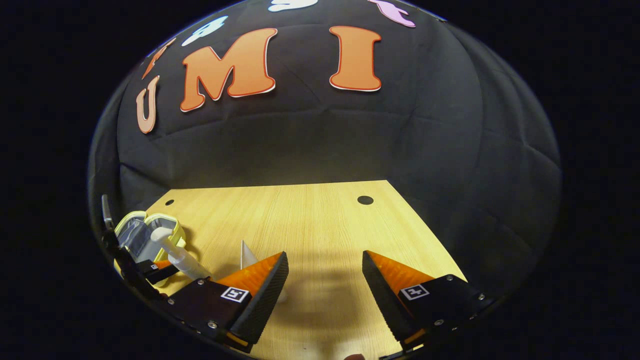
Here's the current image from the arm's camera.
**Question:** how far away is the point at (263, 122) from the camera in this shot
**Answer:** About 43.1 centimetres.

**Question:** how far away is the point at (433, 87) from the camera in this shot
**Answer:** About 36.3 centimetres.

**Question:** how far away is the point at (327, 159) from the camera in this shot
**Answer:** About 53.9 centimetres.

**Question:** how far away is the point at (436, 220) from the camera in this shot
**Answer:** About 55.4 centimetres.

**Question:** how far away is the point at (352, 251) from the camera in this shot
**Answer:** About 31.6 centimetres.

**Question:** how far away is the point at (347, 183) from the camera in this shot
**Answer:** About 59.8 centimetres.

